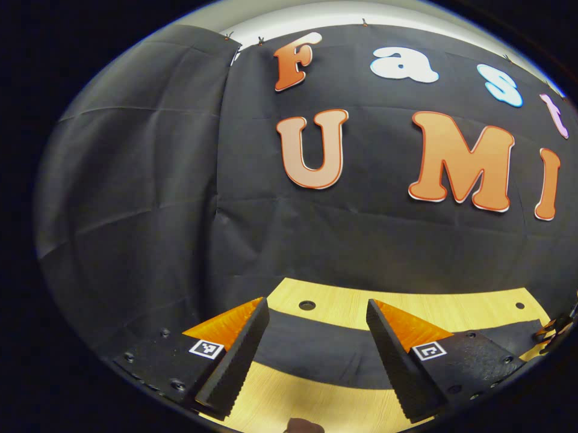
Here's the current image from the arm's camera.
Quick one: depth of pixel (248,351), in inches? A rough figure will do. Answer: About 3 inches from the camera.
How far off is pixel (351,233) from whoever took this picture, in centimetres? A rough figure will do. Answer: Roughly 60 centimetres from the viewpoint.
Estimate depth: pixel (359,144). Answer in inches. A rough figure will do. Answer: About 21 inches from the camera.
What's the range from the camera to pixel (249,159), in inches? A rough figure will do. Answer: It's about 32 inches away.
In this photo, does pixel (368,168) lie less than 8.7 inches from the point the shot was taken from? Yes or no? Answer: no
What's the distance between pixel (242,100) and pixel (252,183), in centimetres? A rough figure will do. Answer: Around 49 centimetres, point to point.
